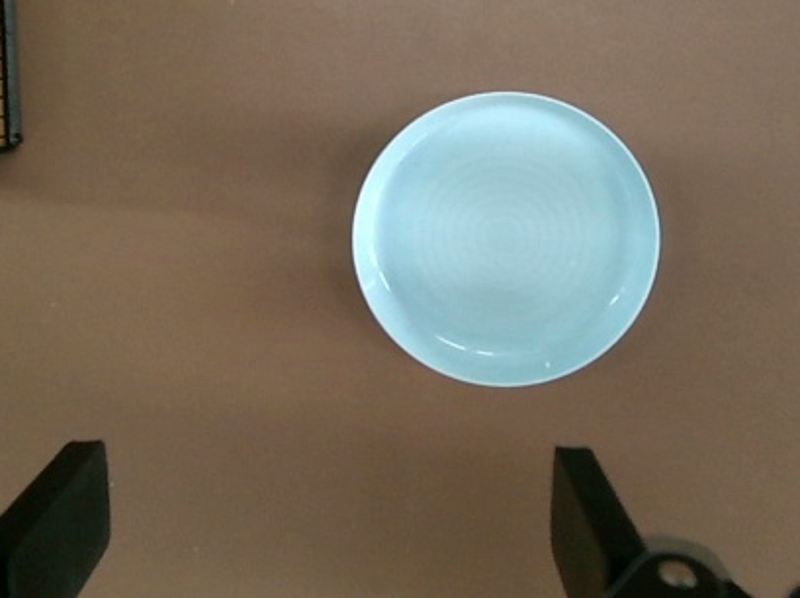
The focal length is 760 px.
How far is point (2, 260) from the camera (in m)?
0.519
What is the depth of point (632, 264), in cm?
46.0
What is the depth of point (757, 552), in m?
0.497
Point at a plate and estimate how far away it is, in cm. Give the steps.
Pixel: (507, 231)
Edges: (353, 239), (658, 239)
Size in pixels = 658 - 353 = 305 px
Real size ≈ 18.4 cm
Depth = focal length × real size / size in pixels = 760 × 18.4 / 305 = 45.8 cm
